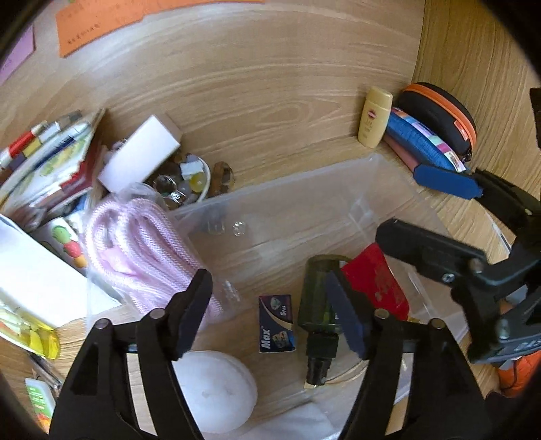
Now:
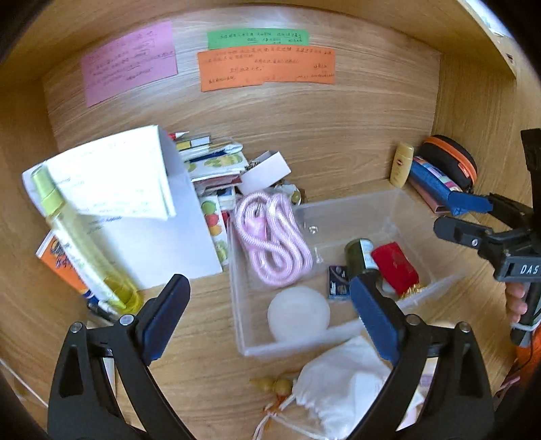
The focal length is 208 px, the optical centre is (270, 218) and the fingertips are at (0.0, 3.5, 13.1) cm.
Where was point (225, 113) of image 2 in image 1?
[94, 76]
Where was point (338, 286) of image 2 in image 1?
[274, 334]
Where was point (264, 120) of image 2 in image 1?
[150, 70]
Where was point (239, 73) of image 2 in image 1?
[106, 16]
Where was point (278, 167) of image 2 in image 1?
[158, 143]
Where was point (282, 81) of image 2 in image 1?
[173, 7]
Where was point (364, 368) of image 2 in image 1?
out of view
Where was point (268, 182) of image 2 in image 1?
[146, 169]
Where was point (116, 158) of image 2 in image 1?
out of view
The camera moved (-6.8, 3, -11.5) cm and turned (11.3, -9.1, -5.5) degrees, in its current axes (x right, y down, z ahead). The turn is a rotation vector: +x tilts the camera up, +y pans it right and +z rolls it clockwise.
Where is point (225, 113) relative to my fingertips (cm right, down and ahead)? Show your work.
Same point in image 1: (94, 76)
Lens distortion: too large to triangulate
Depth by eye ≈ 26.8 cm
Right of the camera ≈ -6.5 cm
Down from the camera ≈ -15.1 cm
Offset = (right, down, depth) − fingertips = (-6.5, -15.1, 26.8) − (0.0, 3.5, 13.1) = (-6.5, -18.6, 13.7) cm
Between the fingers? no
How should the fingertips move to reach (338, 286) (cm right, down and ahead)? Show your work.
Same point in image 1: (274, 334)
Lens distortion: noticeable, but triangulation still works here
Without the rotation = (274, 334) rotated by (-11.3, 9.1, 5.5) degrees = (295, 399)
Shift in y = 399 − 286 = 113 px
Pixels from centre = 399 − 218 = 181 px
Depth = (focal length × move down − pixels from centre × move ahead) / shift = (208 × 3 − 181 × (-11.5)) / 113 = (624 − (-2081.5)) / 113 = 2705.5 / 113 = 23.9 cm
Right of the camera ≈ 8.4 cm
Down from the camera ≈ 8.3 cm
Offset = (right, down, depth) − fingertips = (8.4, 8.3, 23.9) − (0.0, 3.5, 13.1) = (8.4, 4.8, 10.8) cm
Between the fingers? no
